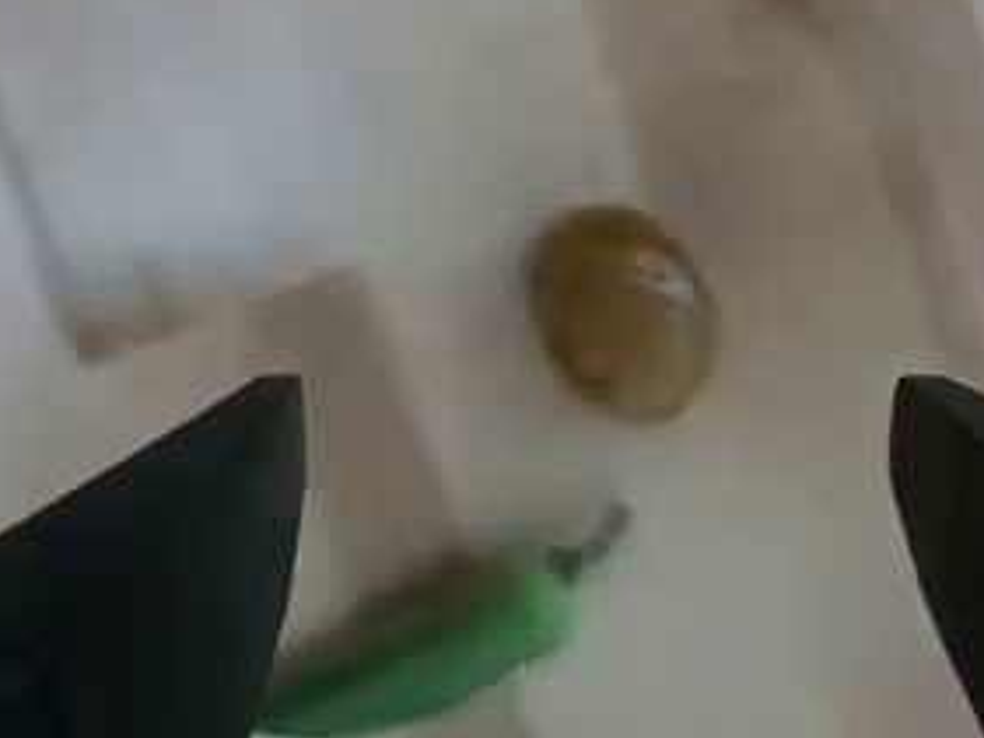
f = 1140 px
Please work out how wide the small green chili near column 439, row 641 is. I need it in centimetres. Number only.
1.7
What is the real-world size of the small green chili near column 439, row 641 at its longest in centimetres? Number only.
4.9
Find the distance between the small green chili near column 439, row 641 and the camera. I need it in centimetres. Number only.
16.2
